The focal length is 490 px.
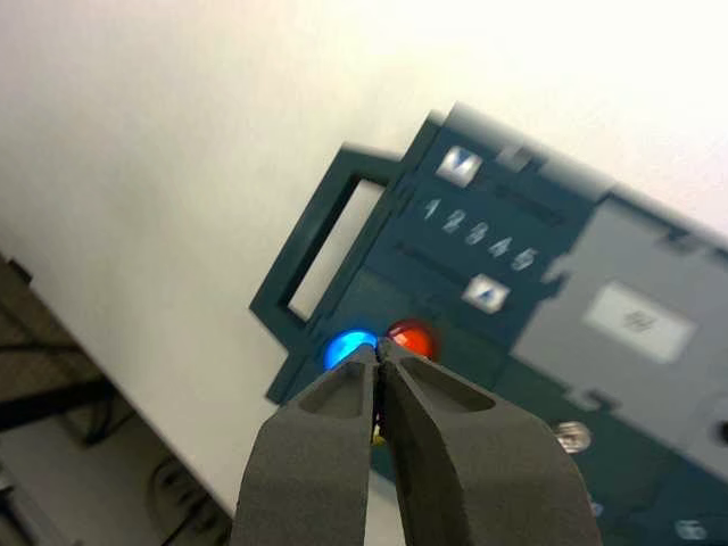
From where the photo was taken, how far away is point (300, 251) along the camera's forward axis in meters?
0.294

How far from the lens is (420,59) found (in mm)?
374

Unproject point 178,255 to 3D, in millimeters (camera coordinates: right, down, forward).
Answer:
(-154, -15, 395)

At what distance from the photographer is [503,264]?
0.276 m

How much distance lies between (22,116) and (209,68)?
183 mm

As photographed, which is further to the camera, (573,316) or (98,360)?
(98,360)

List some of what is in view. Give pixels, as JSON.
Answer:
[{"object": "red button", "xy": [415, 337]}]

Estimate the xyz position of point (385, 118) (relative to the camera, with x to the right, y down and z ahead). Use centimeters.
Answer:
(1.6, -12.0, 37.6)

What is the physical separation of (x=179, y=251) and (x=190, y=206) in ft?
0.128

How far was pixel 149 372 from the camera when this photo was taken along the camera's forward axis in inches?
15.54

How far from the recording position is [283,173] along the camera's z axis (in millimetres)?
385

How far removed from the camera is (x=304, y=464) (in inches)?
2.84

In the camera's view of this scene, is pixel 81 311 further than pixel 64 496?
No

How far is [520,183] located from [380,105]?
14.9 cm

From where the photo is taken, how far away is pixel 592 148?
0.353 metres

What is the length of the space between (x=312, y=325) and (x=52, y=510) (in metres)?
0.418

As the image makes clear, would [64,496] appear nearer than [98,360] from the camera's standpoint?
No

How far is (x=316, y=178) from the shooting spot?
0.381 meters
